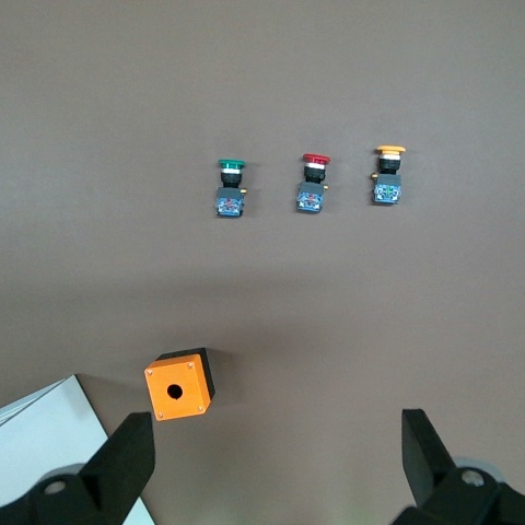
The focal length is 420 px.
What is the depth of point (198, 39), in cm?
58.4
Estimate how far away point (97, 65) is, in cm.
59.1
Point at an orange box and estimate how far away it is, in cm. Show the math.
Pixel: (179, 380)
Endpoints: (148, 391), (211, 377)
Span in pixels = sqrt((211 - 148)^2 + (391 - 377)^2) = 65 px
True span: about 8.9 cm
Depth = focal length * true span / span in pixels = 420 * 8.9 / 65 = 57.5 cm
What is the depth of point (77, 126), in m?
0.603
